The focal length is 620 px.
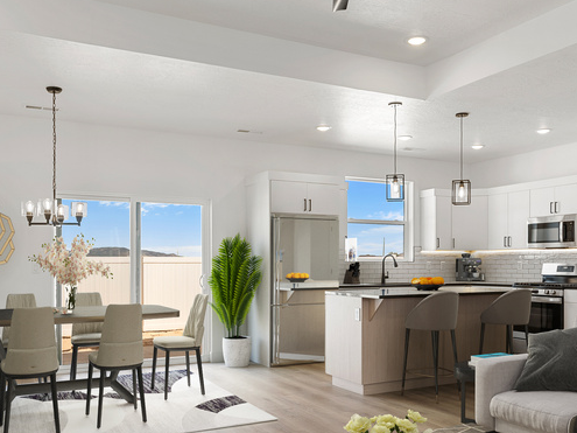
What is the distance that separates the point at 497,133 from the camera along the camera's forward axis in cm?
700

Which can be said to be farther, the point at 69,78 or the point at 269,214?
the point at 269,214

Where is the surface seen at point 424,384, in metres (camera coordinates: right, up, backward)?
(1.29, -1.59, -5.63)

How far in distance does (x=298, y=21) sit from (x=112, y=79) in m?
1.57

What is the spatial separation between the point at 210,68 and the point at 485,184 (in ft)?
18.0

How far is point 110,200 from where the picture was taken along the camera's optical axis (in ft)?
22.3

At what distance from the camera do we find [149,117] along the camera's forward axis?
249 inches

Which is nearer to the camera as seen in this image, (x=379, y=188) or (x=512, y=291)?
(x=512, y=291)

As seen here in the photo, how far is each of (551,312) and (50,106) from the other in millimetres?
5859

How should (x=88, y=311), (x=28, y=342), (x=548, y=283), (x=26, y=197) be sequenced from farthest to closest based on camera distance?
(x=548, y=283) → (x=26, y=197) → (x=88, y=311) → (x=28, y=342)

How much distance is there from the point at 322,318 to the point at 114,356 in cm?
321

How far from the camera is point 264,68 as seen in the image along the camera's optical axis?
4.87 metres

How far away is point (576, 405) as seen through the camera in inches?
130

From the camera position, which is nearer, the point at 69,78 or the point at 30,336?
the point at 30,336

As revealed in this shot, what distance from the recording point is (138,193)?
270 inches

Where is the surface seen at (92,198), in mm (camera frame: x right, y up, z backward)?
(-2091, 165, -6712)

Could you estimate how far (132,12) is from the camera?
4.43 meters

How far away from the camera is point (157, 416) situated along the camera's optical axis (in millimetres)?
4537

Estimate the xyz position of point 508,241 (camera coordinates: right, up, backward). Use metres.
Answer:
(2.97, -0.34, -8.22)

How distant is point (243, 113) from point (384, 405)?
3.06 m

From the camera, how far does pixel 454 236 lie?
8436mm

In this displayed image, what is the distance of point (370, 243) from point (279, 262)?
5.85ft

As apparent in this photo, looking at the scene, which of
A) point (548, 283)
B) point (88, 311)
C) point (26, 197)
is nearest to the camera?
point (88, 311)
